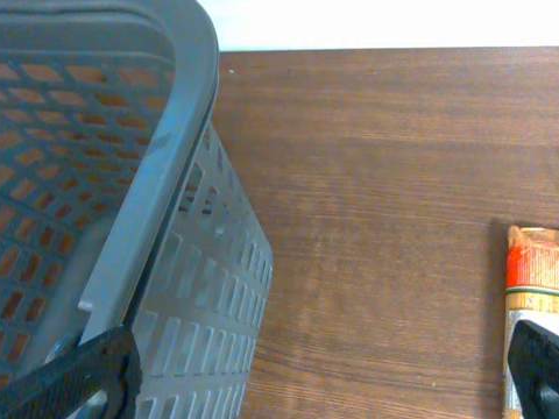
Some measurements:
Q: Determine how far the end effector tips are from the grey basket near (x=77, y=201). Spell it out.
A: forty-three centimetres
